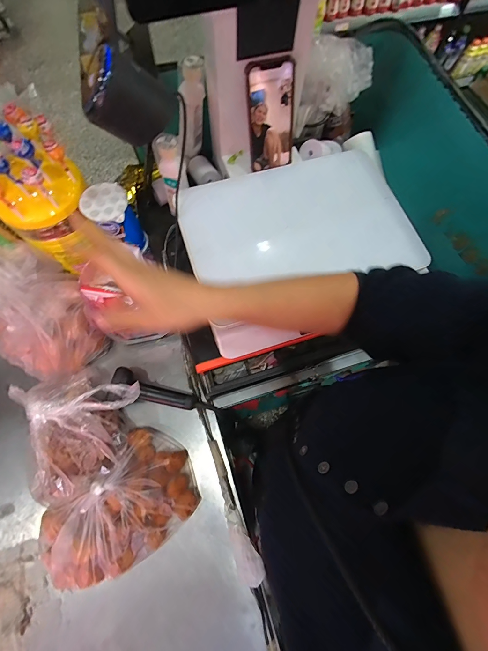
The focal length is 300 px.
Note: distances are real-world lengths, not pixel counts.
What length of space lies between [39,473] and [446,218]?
31.48 inches

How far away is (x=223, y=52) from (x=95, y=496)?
66.8cm

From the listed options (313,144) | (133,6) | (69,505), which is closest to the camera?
(133,6)

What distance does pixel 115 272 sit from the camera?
26.9 cm

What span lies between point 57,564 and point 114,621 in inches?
5.25

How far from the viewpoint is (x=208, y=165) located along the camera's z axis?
583 mm

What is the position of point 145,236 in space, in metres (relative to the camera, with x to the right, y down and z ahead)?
(-0.186, -0.168, 0.563)

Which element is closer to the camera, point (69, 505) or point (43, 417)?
point (43, 417)

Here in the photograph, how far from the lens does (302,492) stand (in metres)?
0.262

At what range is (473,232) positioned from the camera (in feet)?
1.671

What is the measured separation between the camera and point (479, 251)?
507 millimetres

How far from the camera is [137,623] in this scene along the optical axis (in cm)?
46.6

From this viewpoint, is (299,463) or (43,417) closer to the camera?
(299,463)

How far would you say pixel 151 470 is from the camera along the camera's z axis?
1.647ft

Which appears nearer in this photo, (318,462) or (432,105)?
(318,462)

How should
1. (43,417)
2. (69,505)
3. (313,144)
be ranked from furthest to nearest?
1. (313,144)
2. (69,505)
3. (43,417)

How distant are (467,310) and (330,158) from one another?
0.396 metres

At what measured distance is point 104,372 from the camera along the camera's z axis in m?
0.596

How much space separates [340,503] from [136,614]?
18.23 inches

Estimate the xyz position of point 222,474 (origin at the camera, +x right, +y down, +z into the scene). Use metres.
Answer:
(-0.039, 0.268, 0.533)

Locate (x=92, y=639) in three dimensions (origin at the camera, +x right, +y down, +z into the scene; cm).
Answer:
(-23.4, 48.7, 45.9)

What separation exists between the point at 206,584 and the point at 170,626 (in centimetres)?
7.5

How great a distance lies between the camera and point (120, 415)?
1.819 ft
